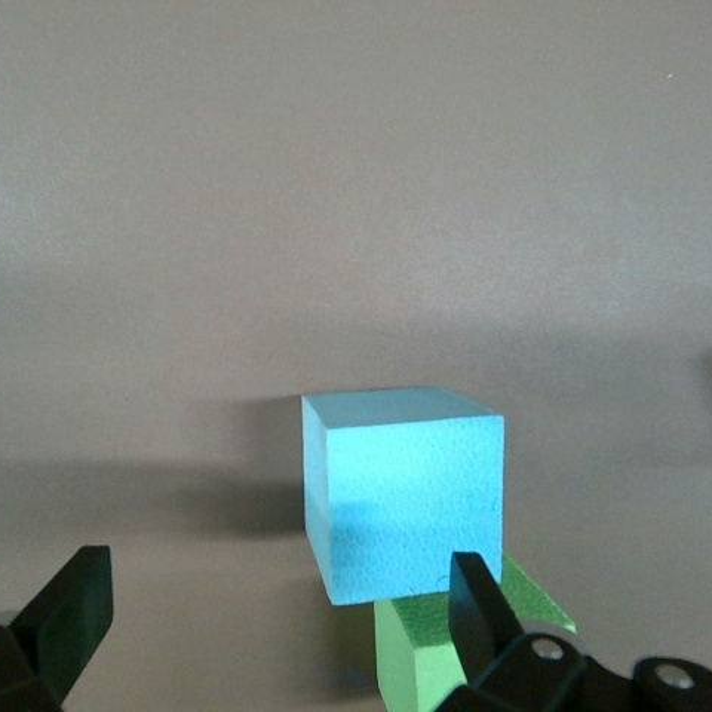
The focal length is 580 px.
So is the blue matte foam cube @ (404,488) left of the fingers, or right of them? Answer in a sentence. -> To bring the tool in line with the blue matte foam cube @ (404,488), nudge it right.
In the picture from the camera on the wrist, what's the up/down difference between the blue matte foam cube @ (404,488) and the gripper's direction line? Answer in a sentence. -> According to the wrist camera, the blue matte foam cube @ (404,488) sits relative to the claw's center line at 2.1cm up.
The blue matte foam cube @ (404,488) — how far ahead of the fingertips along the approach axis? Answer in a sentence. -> The approach depth from the fingertips to the blue matte foam cube @ (404,488) is about 1.7cm.
